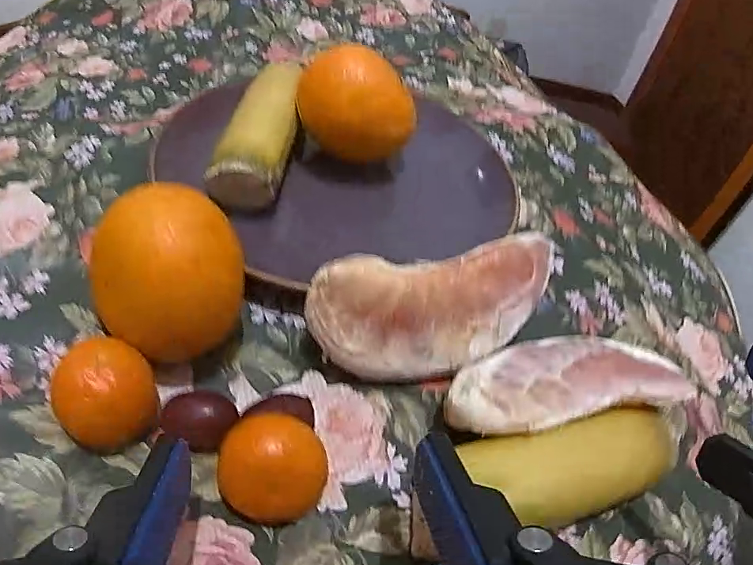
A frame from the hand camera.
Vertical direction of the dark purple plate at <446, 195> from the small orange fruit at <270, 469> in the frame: up
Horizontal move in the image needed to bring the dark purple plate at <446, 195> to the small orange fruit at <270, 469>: left.
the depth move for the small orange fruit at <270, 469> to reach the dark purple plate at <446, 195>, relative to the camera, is farther
